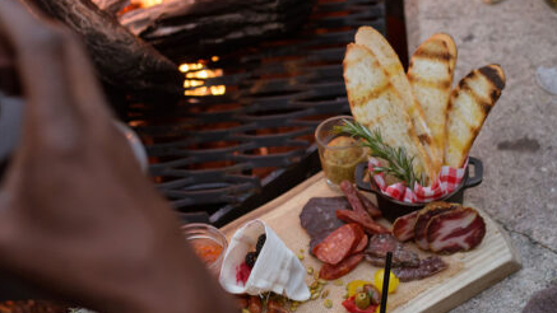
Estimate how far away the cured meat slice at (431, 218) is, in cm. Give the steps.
Edge pixels: (444, 202), (410, 241)
True size ≈ 10.8 cm
Size in the image = √((444 − 410)² + (241 − 202)²) = 52 px
Focal length ≈ 930 px
Depth = focal length × true size ÷ size in the image = 930 × 10.8 ÷ 52 = 193.2 cm
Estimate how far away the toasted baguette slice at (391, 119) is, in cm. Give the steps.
Edge pixels: (360, 43), (416, 173)
True size ≈ 30.1 cm
Size in the image = √((416 − 360)² + (173 − 43)²) = 142 px
Depth = focal length × true size ÷ size in the image = 930 × 30.1 ÷ 142 = 197.1 cm
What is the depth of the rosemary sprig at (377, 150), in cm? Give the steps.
Edge pixels: (345, 121), (426, 184)
True size ≈ 21.4 cm
Size in the image = √((426 − 345)² + (184 − 121)²) = 103 px
Depth = focal length × true size ÷ size in the image = 930 × 21.4 ÷ 103 = 193.2 cm
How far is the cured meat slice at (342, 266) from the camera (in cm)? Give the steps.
Edge pixels: (319, 274), (365, 258)
True size ≈ 10.0 cm
Size in the image = √((365 − 319)² + (274 − 258)²) = 49 px
Depth = focal length × true size ÷ size in the image = 930 × 10.0 ÷ 49 = 189.8 cm
